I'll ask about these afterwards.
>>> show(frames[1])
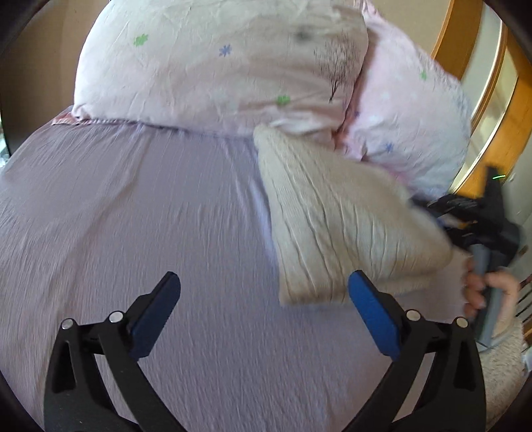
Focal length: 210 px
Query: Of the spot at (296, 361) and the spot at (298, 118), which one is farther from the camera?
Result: spot at (298, 118)
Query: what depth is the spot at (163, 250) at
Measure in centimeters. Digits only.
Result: 15.0
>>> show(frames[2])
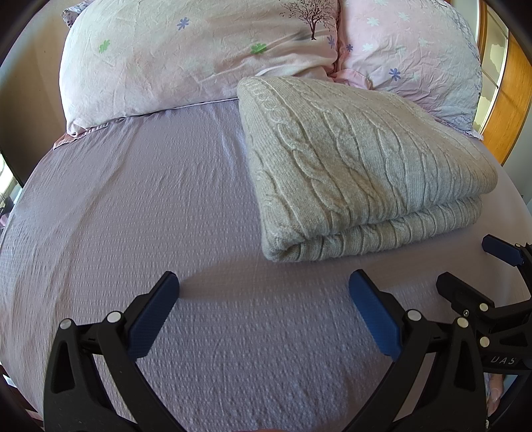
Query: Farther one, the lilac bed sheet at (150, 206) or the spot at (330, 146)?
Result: lilac bed sheet at (150, 206)
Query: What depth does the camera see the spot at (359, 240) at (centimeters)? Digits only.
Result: 11.0
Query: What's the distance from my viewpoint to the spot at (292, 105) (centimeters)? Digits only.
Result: 11.5
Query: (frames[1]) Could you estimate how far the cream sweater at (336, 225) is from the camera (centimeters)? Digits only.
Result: 15.2
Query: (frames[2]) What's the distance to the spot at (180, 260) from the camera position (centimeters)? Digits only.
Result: 11.7
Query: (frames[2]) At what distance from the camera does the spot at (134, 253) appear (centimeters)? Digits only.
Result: 11.7
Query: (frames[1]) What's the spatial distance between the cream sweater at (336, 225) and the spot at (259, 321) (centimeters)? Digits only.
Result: 9.3
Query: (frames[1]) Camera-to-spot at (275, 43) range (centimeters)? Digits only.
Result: 21.9
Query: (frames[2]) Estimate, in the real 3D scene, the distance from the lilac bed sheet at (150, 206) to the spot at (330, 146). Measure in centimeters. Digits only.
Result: 13.4
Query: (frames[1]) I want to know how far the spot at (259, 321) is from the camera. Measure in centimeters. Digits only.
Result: 13.8
